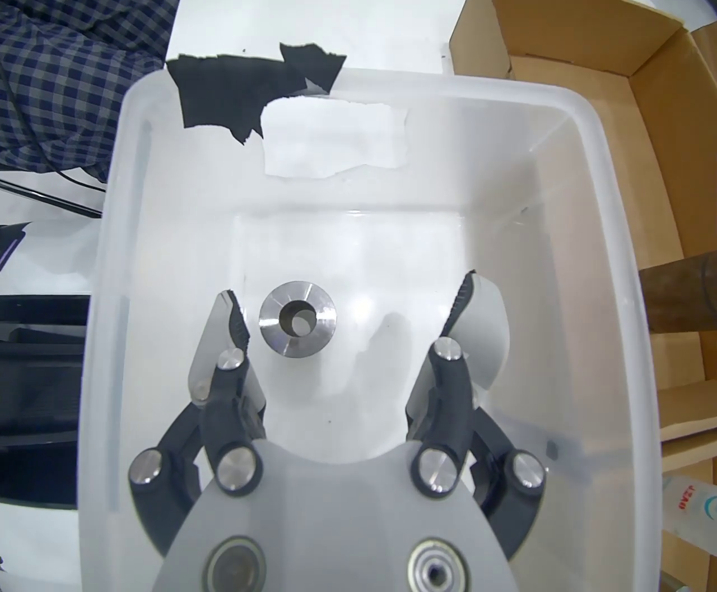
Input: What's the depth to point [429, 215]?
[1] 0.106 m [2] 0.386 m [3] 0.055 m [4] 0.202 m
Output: [4]
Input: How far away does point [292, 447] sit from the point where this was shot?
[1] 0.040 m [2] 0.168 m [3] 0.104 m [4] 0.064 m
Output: [2]
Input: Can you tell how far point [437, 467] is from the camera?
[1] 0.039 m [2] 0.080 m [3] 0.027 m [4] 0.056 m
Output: [4]
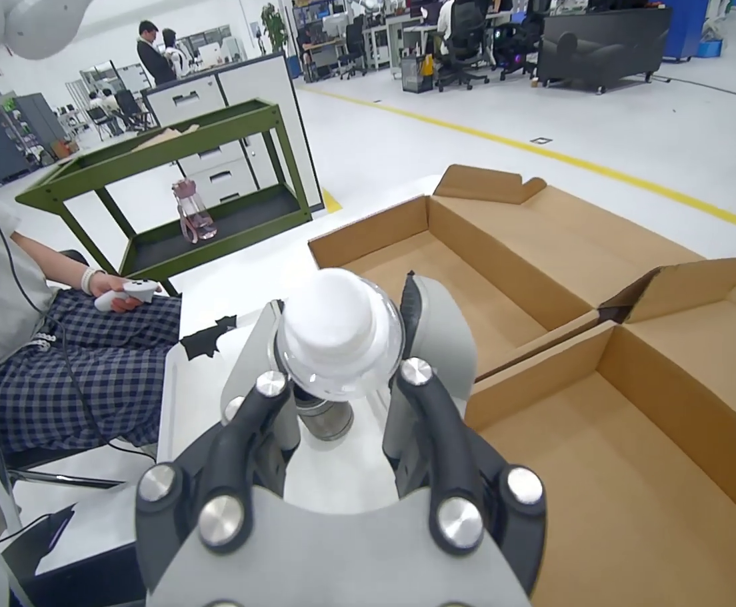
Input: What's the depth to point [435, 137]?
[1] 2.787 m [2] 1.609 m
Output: [1]
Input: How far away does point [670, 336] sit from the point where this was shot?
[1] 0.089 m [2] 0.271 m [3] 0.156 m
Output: [2]
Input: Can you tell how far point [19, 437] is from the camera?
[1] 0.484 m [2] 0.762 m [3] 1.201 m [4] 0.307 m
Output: [1]
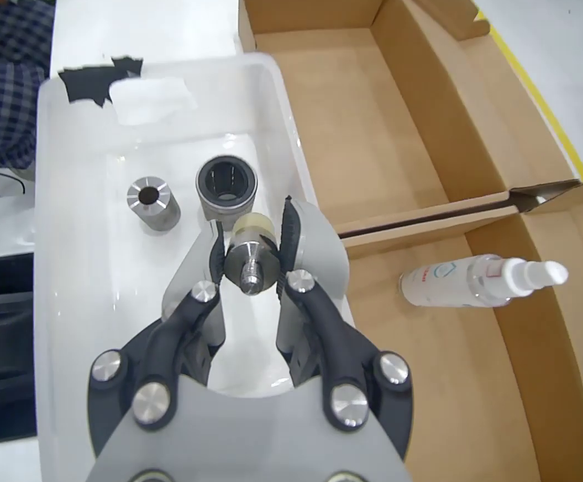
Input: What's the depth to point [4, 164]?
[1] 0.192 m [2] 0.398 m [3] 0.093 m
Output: [2]
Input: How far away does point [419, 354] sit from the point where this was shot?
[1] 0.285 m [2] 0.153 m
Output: [1]
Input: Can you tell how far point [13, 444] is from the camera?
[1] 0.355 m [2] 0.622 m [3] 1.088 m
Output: [1]
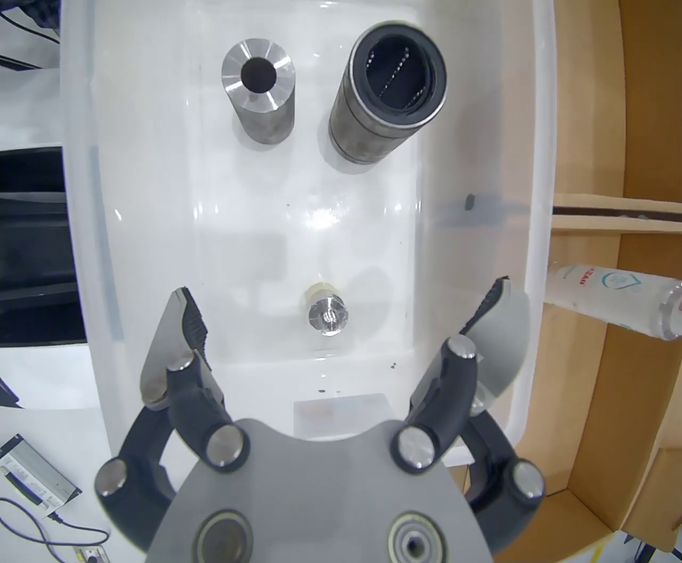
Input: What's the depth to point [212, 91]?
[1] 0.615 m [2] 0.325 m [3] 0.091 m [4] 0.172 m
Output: [4]
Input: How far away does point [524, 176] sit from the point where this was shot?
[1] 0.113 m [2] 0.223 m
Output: [1]
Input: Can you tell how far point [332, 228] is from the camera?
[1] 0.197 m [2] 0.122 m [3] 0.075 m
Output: [1]
